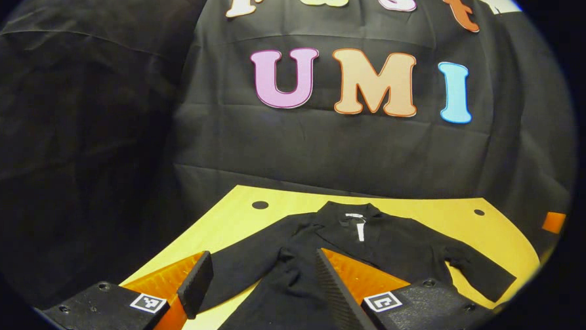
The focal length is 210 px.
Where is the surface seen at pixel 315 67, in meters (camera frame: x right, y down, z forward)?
(0.102, -0.430, 0.735)

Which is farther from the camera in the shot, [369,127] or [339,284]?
[369,127]

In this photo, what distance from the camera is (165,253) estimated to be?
1.108 feet

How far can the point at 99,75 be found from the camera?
322mm

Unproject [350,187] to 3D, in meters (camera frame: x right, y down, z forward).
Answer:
(0.240, 0.110, 0.842)

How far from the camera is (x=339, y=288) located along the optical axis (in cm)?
8.8

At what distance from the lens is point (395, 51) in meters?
0.618

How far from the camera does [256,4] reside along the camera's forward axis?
688mm

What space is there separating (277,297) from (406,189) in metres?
0.717

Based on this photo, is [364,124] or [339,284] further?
[364,124]

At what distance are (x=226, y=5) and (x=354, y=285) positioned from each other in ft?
4.033

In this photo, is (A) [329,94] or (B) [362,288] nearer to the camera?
(B) [362,288]

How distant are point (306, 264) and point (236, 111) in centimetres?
75.8

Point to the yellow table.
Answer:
(455, 211)

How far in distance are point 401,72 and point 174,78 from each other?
3.113 ft

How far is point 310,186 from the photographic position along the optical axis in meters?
0.882

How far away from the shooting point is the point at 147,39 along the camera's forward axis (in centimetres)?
46.5

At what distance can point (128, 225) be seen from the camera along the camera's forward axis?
1.783 ft
